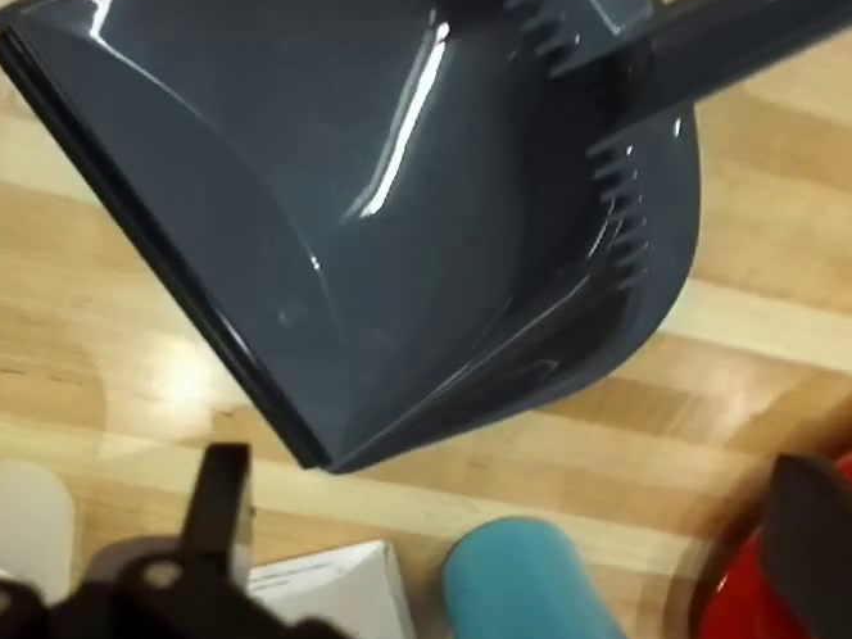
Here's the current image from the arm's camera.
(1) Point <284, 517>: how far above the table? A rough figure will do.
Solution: 0 mm.
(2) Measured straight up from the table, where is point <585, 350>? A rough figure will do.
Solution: 34 mm.
